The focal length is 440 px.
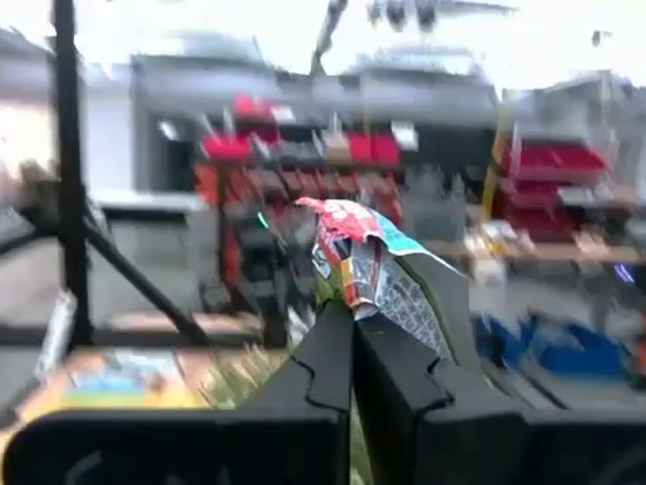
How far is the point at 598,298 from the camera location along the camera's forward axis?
262.8 cm

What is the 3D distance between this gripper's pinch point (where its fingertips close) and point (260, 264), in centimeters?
55.2

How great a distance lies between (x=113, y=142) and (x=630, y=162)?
4.92 metres

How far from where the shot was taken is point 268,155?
7.297 ft

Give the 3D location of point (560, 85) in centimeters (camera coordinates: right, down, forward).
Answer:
(208.1, -137.6, 386.9)

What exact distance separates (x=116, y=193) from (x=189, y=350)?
416.5 cm

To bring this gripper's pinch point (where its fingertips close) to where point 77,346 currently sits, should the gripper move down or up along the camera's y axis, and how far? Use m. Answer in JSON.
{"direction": "down", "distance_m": 0.159}

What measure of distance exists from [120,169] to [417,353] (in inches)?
191.44

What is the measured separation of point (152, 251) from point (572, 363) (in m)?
2.98

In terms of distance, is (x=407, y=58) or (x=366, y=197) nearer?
(x=366, y=197)

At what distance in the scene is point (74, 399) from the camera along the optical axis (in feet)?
1.71

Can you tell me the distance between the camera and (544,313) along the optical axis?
2871mm

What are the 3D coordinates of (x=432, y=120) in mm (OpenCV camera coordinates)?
(990, -1104, 3979)

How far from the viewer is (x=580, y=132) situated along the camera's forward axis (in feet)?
13.03

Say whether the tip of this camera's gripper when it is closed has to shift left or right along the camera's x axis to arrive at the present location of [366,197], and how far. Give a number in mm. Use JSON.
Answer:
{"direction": "right", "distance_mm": 208}

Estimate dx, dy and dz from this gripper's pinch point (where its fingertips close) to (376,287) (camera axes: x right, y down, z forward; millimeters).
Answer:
(6, -8, -3)

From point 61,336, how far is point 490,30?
12.838ft

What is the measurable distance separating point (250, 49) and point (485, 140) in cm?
232.9

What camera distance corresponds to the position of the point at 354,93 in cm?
398.4

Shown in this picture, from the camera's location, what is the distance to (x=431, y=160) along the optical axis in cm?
400.4

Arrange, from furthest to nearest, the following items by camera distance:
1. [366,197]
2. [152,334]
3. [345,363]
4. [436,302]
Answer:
1. [366,197]
2. [152,334]
3. [436,302]
4. [345,363]

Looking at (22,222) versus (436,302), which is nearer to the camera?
(436,302)

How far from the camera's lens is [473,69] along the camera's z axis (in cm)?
371.5

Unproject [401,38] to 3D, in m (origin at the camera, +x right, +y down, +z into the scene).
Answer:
(0.659, -1.716, 3.675)

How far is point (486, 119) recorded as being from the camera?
3969mm

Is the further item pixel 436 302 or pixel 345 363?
pixel 436 302

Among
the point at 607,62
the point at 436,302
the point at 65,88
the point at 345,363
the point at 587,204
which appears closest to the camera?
the point at 345,363
